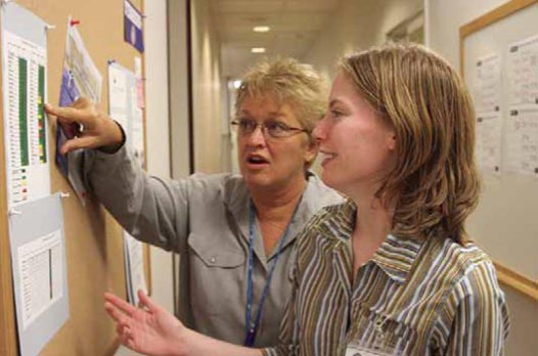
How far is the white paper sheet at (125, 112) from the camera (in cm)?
158.4
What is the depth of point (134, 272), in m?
1.659
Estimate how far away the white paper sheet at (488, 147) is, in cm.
269.3
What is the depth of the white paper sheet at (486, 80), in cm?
267.6
